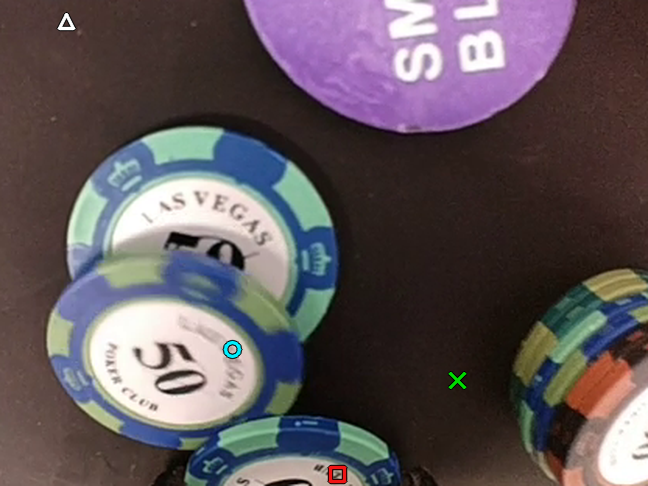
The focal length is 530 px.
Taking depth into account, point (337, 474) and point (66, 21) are 3.2 inches apart.
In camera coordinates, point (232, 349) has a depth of 2.9 inches.
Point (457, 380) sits 3.5 inches from the camera.
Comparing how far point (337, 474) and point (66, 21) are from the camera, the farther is point (337, 474).
